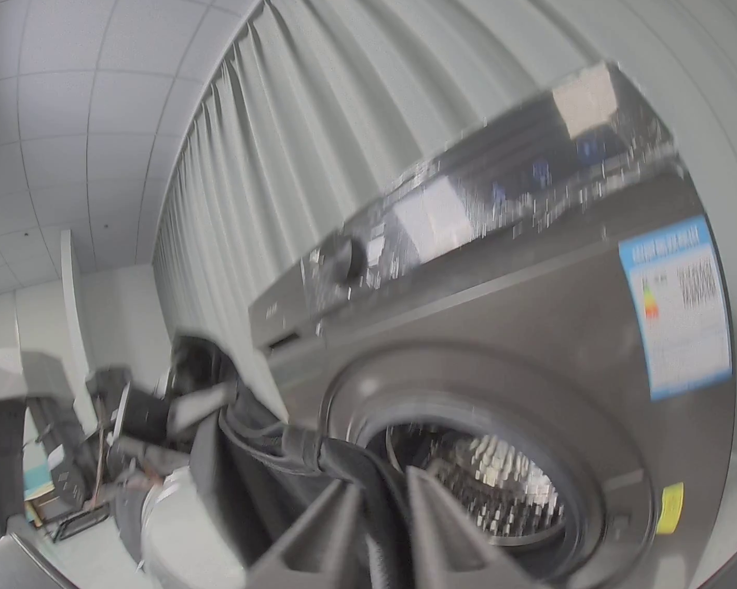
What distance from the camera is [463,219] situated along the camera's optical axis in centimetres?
19.7

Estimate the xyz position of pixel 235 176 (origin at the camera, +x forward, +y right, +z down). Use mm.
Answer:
(1454, -772, -708)

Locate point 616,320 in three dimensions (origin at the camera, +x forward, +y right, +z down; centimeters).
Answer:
(13.8, 16.4, 1.2)

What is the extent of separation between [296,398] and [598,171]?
0.474 meters

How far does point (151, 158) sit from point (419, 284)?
305.5 cm

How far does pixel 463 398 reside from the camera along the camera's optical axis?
233mm

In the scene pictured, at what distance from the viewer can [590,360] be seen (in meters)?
0.151

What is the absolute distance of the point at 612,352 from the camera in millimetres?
141

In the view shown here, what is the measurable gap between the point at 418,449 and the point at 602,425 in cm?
49.2

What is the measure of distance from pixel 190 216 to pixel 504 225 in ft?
8.496

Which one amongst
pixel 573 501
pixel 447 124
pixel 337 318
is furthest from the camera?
pixel 447 124

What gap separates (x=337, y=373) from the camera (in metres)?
0.339

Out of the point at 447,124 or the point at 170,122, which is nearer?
the point at 447,124

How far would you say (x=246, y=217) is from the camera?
140.3 centimetres

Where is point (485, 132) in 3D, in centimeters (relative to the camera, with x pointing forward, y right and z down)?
(18.4, 8.8, -12.7)

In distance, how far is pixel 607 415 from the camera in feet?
0.473

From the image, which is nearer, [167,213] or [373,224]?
[373,224]

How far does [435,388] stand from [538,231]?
0.171 meters

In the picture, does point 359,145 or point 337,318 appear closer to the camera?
point 337,318

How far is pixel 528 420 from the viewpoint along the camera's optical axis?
0.634 feet

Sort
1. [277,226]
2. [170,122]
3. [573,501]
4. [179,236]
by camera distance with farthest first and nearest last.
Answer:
[179,236], [170,122], [277,226], [573,501]

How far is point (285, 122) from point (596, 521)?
1.513m

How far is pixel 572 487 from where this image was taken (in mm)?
164
